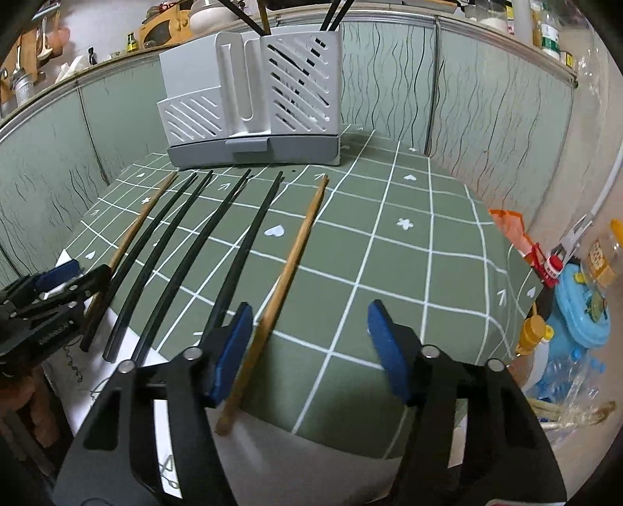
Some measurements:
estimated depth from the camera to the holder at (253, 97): 22.8 cm.
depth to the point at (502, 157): 46.7 cm.
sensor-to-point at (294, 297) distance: 14.8 cm.
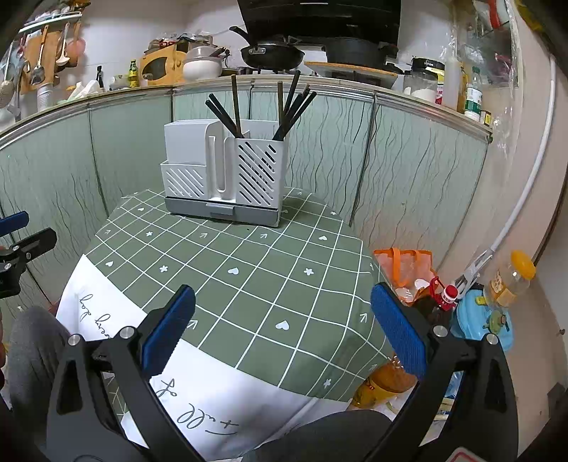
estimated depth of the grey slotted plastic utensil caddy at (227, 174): 36.9 cm.
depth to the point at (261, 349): 21.1 cm.
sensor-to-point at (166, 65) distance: 89.2 cm.
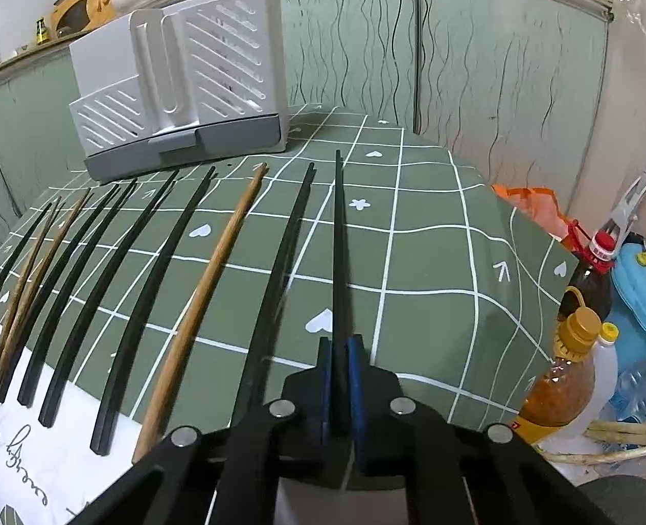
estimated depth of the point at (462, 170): 23.7 cm.
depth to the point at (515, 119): 54.0 cm.
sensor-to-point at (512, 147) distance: 58.5 cm.
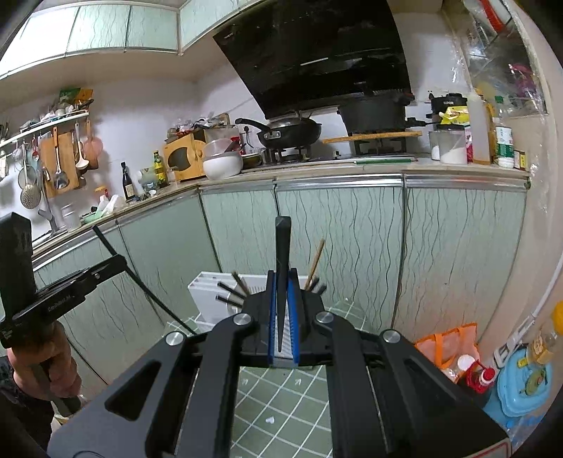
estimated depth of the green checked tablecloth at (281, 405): 29.2 cm.
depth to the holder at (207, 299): 38.8 cm.
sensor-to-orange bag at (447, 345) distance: 45.5 cm.
